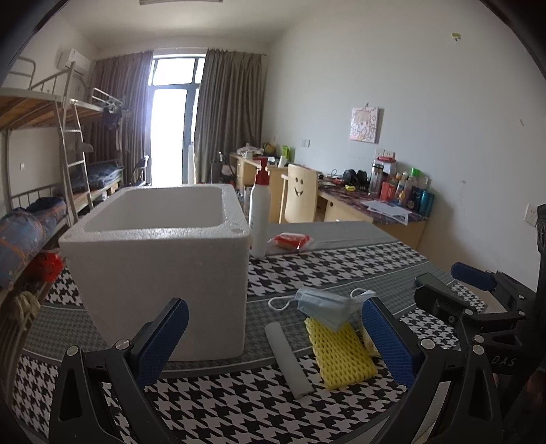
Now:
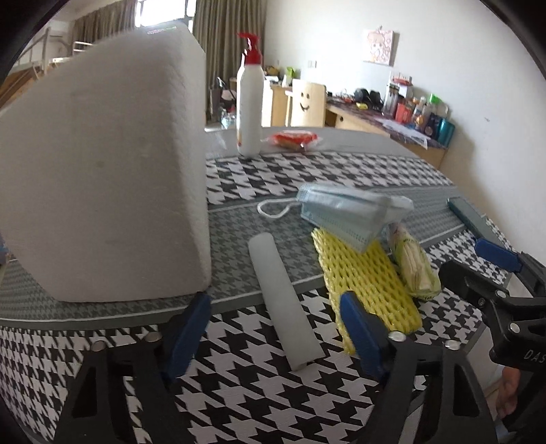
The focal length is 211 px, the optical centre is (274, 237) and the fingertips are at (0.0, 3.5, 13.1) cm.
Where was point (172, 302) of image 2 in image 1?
[217, 362]
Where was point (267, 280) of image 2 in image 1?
[277, 349]
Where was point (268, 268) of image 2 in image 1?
[278, 343]
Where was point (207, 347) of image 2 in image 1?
[243, 388]
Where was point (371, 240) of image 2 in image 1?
[342, 324]
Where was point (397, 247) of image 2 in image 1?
[361, 326]
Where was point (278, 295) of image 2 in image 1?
[285, 357]
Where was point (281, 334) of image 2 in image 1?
[287, 379]
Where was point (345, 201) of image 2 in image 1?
[325, 301]
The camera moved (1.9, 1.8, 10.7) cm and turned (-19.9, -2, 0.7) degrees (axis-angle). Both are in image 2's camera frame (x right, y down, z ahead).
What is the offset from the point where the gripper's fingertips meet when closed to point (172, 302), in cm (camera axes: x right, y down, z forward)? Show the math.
Match in image 1: (217, 362)
Lens distortion: large, but it mostly cancels out here
Corrected for the turn = (217, 362) rotated by (19.9, 2, -0.7) degrees = (232, 277)
Parallax in x = 232 − 172 = 60 px
Pixels from centre = 232 − 274 = -42 px
Depth = (focal length × move right − pixels from centre × move ahead) ÷ parallax = (211 × 1.9 − (-42) × 10.7) ÷ 60 = (400.9 − (-449.4)) ÷ 60 = 850.3 ÷ 60 = 14.2 cm
Right of the camera ≈ -7.8 cm
Down from the camera ≈ 4.9 cm
From the fingertips = (right, down, depth) − fingertips = (-7.8, 4.9, 14.2) − (0.0, 3.5, 13.1) = (-7.8, 1.4, 1.1) cm
Between the fingers? no
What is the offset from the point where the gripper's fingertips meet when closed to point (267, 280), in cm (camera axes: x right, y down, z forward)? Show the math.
Match in image 1: (277, 349)
Lens distortion: large, but it mostly cancels out here
Corrected for the turn = (277, 349) rotated by (19.9, 2, -0.7) degrees = (285, 267)
Parallax in x = 285 − 267 = 18 px
Pixels from centre = 285 − 274 = 11 px
Depth = (focal length × move right − pixels from centre × move ahead) ÷ parallax = (211 × 1.9 − 11 × 10.7) ÷ 18 = (400.9 − 117.7) ÷ 18 = 283.2 ÷ 18 = 15.7 cm
Right of the camera = (x − centre x) × depth ÷ focal length = (267 − 274) × 15.7 ÷ 211 = -0.5 cm
Down from the camera = (y − centre y) × depth ÷ focal length = (280 − 237) × 15.7 ÷ 211 = 3.2 cm
From the fingertips = (right, down, depth) − fingertips = (-0.5, 3.2, 15.7) − (0.0, 3.5, 13.1) = (-0.5, -0.3, 2.6) cm
Between the fingers? no
